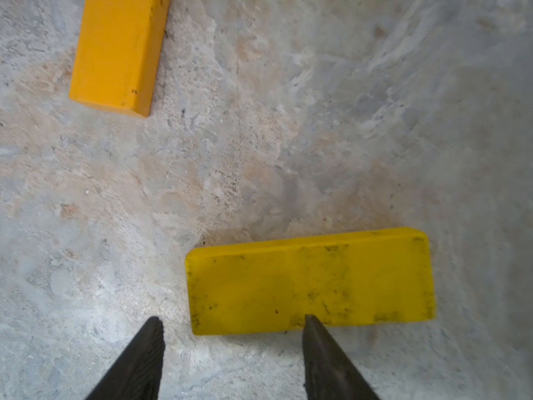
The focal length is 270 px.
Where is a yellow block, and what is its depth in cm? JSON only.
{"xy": [350, 278], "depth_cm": 9.9}
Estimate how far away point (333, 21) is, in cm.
11.5
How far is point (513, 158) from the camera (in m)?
0.109
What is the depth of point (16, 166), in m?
0.130
